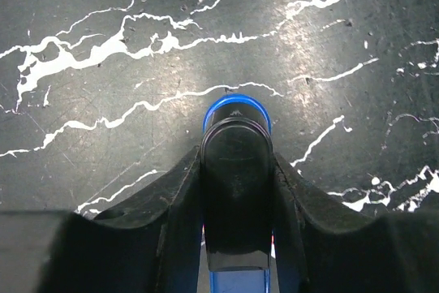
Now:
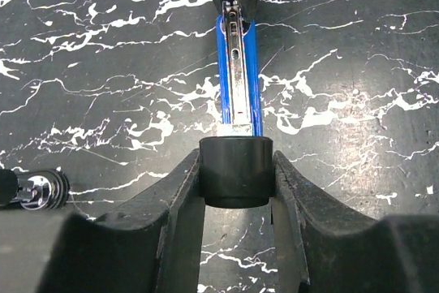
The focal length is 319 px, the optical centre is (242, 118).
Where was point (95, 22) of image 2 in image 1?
out of view
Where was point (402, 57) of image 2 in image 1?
[437, 114]
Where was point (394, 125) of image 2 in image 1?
hidden
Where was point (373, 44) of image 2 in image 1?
[396, 98]
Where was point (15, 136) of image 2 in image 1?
out of view
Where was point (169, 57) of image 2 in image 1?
[69, 172]
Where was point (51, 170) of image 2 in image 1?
out of view
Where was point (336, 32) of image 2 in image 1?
[339, 86]
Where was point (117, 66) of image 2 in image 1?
out of view
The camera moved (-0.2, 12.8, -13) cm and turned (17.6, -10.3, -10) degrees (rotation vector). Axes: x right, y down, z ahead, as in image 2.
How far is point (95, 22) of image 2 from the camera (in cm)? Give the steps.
Same point in image 1: out of view, so can't triangulate
Depth by eye ~ 32.2 cm
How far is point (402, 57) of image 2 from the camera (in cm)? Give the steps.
Same point in image 1: (437, 114)
Lens distortion: small
With the camera's turn undone = (437, 114) rotated by (-17.6, 10.3, 10) degrees = (532, 270)
Parallax in y = 270 - 57 = 213 px
Pixels from centre = 270 - 118 = 152 px
Depth = (focal length * move down - pixels from centre * move ahead) / parallax = (319 * 12.8 - 152 * (-13)) / 213 = (4083.2 - (-1976)) / 213 = 6059.2 / 213 = 28.4 cm
